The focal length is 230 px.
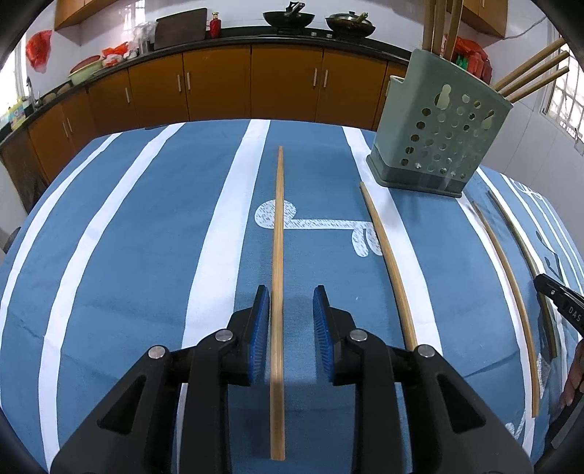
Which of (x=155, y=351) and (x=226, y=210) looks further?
(x=226, y=210)

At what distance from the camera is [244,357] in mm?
68

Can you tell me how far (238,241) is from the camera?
6.20 inches

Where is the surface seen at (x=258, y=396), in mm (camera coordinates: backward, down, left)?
(-94, 82, 17)

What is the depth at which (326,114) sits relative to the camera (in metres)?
1.21

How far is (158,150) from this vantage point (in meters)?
0.23

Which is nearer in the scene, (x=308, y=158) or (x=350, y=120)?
(x=308, y=158)

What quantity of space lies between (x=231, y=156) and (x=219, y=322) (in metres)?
0.18

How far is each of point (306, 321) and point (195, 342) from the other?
66mm

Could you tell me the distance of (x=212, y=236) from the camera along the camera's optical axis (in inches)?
6.22

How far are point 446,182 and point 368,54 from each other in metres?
1.20

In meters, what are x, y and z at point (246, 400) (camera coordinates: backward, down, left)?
(-0.092, 0.084, 0.023)

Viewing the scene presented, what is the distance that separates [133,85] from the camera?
87.3cm

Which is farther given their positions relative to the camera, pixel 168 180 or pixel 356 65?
pixel 356 65

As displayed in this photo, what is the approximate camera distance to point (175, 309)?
0.394ft

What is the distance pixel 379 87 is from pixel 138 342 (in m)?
1.48

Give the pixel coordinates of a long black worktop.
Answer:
[255,37]

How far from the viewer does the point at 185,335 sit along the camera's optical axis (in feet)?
0.36
